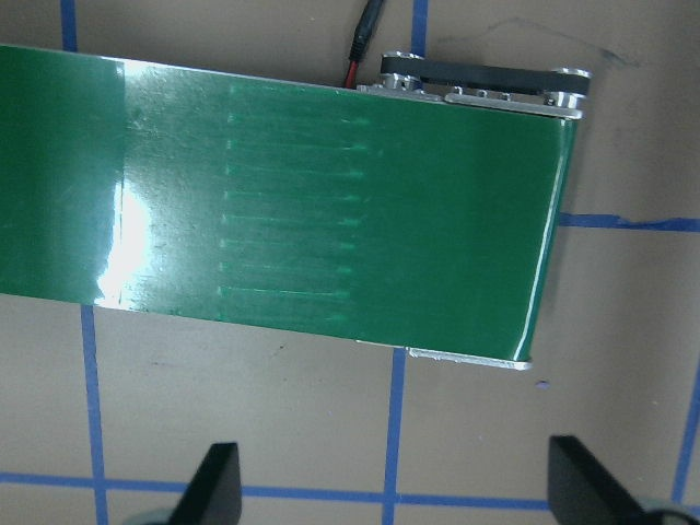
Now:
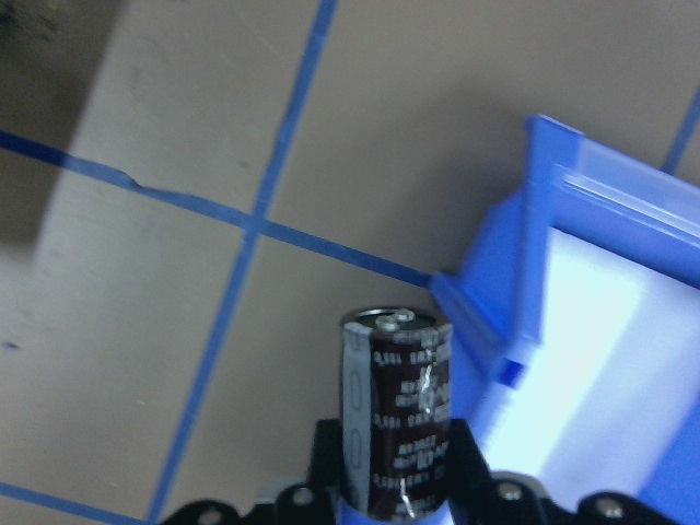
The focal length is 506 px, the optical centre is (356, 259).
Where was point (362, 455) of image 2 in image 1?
out of view
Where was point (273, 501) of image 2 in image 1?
on the gripper
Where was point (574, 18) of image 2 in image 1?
out of view
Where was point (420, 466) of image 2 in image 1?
out of view
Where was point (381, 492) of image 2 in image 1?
out of view
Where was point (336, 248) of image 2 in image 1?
out of view
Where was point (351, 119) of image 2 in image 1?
out of view
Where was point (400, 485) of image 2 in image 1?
out of view
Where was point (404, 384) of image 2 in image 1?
out of view
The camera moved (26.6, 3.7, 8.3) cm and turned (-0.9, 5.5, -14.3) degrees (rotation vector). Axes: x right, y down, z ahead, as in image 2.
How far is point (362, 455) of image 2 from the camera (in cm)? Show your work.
In image 1: out of view, so can't triangulate
Estimated depth: about 13.5 cm
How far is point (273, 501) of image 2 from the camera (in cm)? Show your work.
In image 1: it moves with the camera, so can't triangulate
Estimated depth: about 11.5 cm
